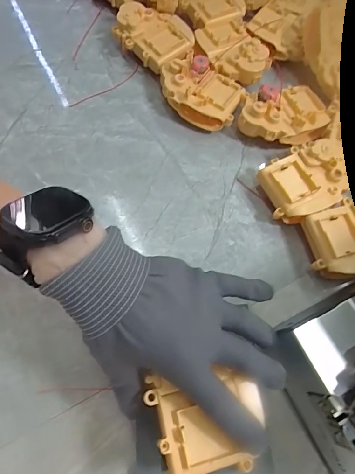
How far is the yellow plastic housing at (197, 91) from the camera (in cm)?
37.4
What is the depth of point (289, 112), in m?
0.35
